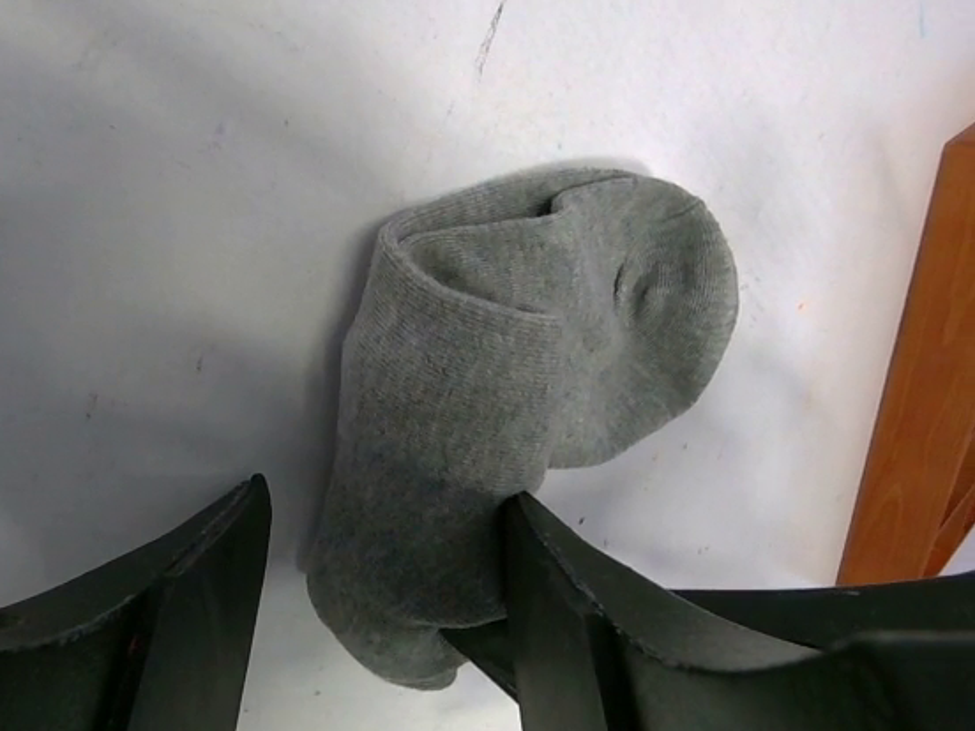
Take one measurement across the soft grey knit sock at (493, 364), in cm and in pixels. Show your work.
Real size ≈ 13.3 cm
Endpoints: (307, 580), (654, 180)
Size in pixels = √((654 - 307)² + (580 - 180)²) = 530 px
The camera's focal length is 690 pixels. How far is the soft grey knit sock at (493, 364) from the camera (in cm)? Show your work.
Depth = focal length × real size / size in pixels = 690 × 13.3 / 530 = 17.3 cm
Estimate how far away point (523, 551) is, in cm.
11.8
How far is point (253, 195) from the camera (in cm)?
12.8
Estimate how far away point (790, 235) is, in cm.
27.2
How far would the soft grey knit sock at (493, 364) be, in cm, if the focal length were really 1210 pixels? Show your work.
Depth = focal length × real size / size in pixels = 1210 × 13.3 / 530 = 30.4 cm
